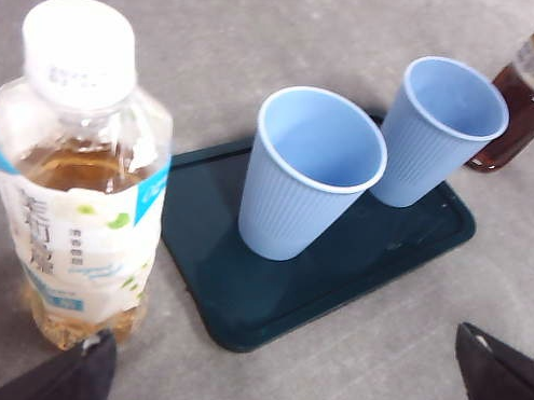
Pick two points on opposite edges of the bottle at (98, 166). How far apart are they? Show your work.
Real span: about 6.3 cm
Opposite edges: (0, 192), (169, 148)
Span in pixels = sqrt((169 - 0)^2 + (192 - 148)^2) = 175 px
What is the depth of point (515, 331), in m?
0.406
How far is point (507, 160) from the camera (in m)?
0.488
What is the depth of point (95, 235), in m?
0.183
